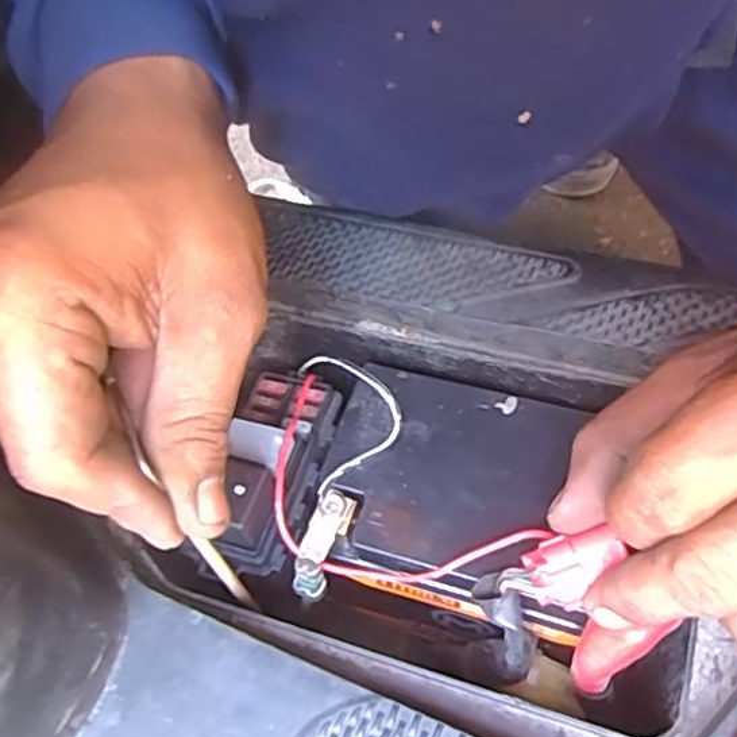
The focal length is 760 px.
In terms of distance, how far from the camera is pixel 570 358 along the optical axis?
0.831ft

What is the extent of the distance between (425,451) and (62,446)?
0.122 meters

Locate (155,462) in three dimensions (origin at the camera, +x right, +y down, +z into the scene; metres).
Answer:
(-0.052, 0.023, 0.186)

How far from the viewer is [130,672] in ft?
0.656

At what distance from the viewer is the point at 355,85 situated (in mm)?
183

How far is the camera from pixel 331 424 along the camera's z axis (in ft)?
0.918

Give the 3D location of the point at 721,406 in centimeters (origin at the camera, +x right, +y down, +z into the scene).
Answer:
(7.2, 0.8, 15.6)

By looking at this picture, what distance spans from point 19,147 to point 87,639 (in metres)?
0.190

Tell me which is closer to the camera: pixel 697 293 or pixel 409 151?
pixel 409 151

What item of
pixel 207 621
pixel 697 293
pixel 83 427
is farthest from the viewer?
pixel 697 293

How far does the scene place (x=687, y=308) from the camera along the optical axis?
0.799ft

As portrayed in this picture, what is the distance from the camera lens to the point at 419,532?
23.4cm

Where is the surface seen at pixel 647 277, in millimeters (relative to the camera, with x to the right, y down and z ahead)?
(92, -30, 254)

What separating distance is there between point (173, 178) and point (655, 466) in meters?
0.129

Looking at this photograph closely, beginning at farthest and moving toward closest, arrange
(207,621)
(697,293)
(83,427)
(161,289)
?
(697,293) → (207,621) → (161,289) → (83,427)

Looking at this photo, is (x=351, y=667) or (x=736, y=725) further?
(x=351, y=667)

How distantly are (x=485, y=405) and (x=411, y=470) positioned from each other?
0.035 m

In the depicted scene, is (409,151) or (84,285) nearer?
(84,285)

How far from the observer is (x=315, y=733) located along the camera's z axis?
0.614ft

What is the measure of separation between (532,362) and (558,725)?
4.48 inches

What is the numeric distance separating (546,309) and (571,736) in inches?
5.07

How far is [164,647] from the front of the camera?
8.00 inches

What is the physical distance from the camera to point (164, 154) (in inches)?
7.41
